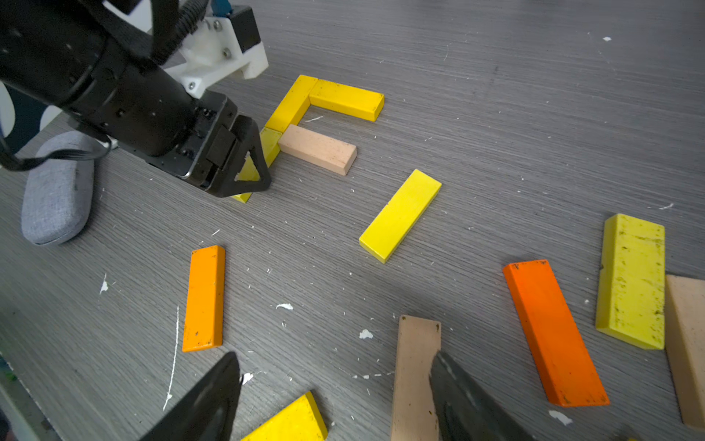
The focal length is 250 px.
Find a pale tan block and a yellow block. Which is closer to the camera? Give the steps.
Pale tan block: at (314, 147), depth ≈ 27.6 cm
Yellow block: at (632, 273), depth ≈ 17.7 cm
Compare the depths: 17.7 < 27.6
Closer: yellow block
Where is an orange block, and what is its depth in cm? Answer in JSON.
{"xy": [569, 375], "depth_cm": 16.0}
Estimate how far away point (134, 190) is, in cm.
31.9
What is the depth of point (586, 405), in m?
0.154
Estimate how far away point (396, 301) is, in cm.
21.0
